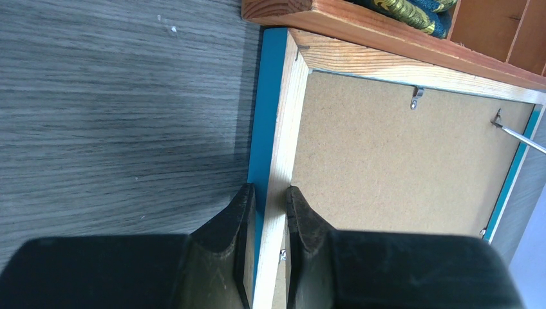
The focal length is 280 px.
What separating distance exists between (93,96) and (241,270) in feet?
0.267

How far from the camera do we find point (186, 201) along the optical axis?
134 millimetres

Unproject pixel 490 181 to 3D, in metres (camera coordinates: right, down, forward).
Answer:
(0.277, 0.032, 0.349)

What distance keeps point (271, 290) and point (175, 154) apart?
3.88 inches

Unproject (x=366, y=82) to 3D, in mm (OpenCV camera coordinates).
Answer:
(56, -44, 166)

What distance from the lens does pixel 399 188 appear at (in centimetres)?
22.6

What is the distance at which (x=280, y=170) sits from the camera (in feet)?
0.459

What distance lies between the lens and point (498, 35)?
18.4cm

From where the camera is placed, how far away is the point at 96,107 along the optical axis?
0.101m

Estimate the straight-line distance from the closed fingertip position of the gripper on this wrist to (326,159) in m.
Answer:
0.042

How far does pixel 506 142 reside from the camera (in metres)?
0.337

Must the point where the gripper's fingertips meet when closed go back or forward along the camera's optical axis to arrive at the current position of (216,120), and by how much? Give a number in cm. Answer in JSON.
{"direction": "back", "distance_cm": 2.0}

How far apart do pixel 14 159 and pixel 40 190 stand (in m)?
0.013

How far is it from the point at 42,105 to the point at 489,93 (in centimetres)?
31.6

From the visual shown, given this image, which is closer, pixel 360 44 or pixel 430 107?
pixel 360 44

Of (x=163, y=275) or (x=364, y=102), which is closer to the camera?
(x=163, y=275)

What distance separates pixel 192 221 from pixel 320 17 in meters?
0.107

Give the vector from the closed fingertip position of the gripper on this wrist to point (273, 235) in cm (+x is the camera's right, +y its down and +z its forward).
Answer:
(0.3, 2.5, 0.1)

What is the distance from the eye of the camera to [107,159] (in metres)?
0.109

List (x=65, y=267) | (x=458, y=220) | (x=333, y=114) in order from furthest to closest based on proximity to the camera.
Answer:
1. (x=458, y=220)
2. (x=333, y=114)
3. (x=65, y=267)

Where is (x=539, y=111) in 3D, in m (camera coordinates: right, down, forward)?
(0.341, -0.057, 0.353)

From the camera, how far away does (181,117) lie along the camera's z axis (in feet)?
0.394

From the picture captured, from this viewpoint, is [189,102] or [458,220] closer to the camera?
[189,102]

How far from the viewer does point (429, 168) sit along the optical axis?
244 mm

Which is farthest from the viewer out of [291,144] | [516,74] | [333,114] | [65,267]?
[516,74]

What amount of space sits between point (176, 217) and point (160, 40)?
0.258ft

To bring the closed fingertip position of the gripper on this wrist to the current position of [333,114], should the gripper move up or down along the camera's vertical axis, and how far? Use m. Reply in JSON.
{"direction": "up", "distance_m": 0.042}
